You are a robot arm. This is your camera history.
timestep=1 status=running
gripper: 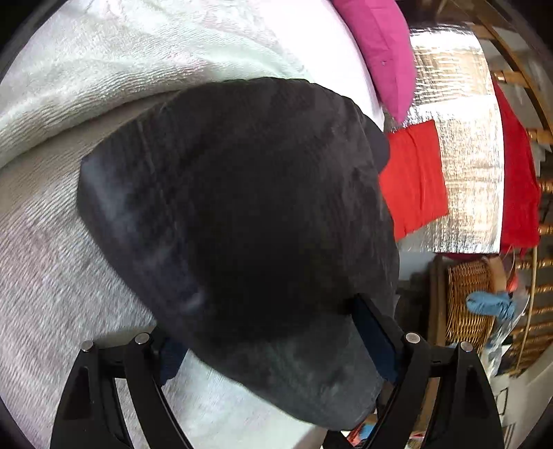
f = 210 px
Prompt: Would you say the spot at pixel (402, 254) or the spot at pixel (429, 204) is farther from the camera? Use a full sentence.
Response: Of the pair the spot at pixel (402, 254) and the spot at pixel (429, 204), the one farther out is the spot at pixel (402, 254).

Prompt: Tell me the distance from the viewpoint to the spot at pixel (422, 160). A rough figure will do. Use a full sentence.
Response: The camera is separated from the spot at pixel (422, 160) by 65 centimeters.

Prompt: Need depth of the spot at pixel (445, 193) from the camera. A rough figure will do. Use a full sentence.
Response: Judging by eye, the spot at pixel (445, 193) is 70 centimeters from the camera.

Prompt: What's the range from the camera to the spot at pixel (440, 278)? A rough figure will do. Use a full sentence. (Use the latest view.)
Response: The distance from the camera to the spot at pixel (440, 278) is 72 centimeters.

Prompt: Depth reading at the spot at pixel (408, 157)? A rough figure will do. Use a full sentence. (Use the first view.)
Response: The spot at pixel (408, 157) appears at a camera distance of 63 centimeters.

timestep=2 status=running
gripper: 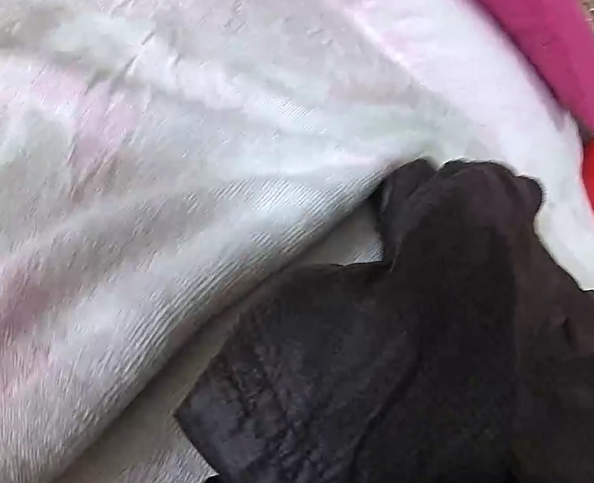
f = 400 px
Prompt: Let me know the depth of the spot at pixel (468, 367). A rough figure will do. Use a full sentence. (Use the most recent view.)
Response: The depth of the spot at pixel (468, 367) is 9 centimeters.

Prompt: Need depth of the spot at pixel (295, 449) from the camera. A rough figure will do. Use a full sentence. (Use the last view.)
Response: Looking through the camera, the spot at pixel (295, 449) is about 8 centimeters away.

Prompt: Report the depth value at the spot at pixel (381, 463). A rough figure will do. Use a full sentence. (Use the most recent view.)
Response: In camera coordinates, the spot at pixel (381, 463) has a depth of 8 centimeters.

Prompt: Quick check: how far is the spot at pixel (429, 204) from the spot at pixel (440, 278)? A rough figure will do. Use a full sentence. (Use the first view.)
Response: The 3D distance between the spot at pixel (429, 204) and the spot at pixel (440, 278) comes to 33 centimeters.

